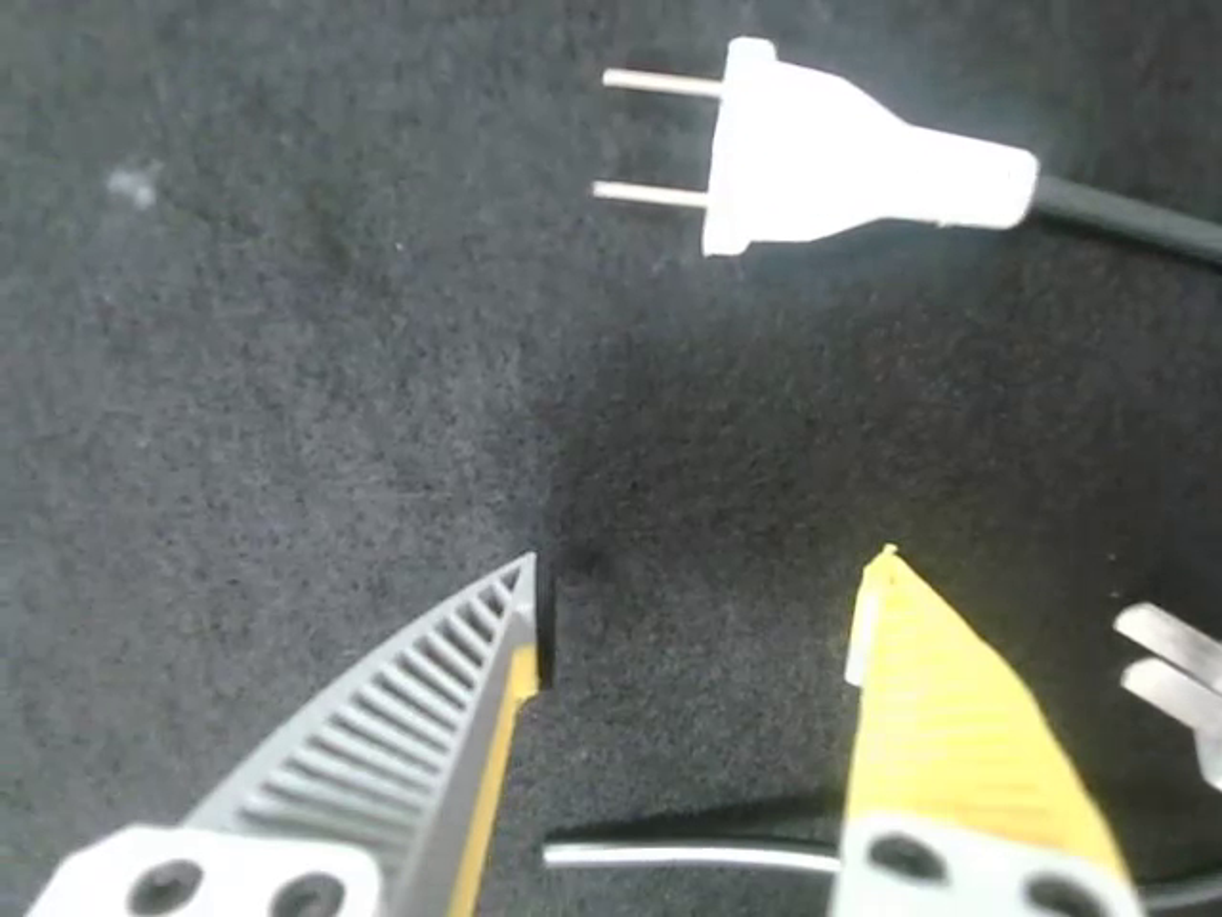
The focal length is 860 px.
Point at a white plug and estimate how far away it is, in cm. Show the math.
Location: (812, 161)
Edges: (805, 66), (822, 238)
Span in the image = √((822 - 805)² + (238 - 66)²) = 173 px
True span ≈ 1.9 cm
Depth = focal length × true span / span in the image = 860 × 1.9 / 173 = 9.4 cm
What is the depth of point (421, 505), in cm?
12.7
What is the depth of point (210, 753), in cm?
14.1
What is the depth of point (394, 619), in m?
0.132
